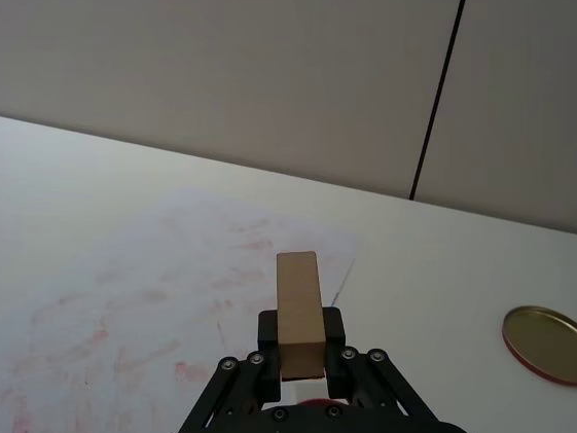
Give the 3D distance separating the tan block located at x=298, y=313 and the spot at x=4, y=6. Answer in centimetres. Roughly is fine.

Just about 52 cm.

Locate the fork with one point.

I don't see a fork.

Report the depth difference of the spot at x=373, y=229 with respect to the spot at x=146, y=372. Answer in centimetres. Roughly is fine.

Looks like 14 cm.

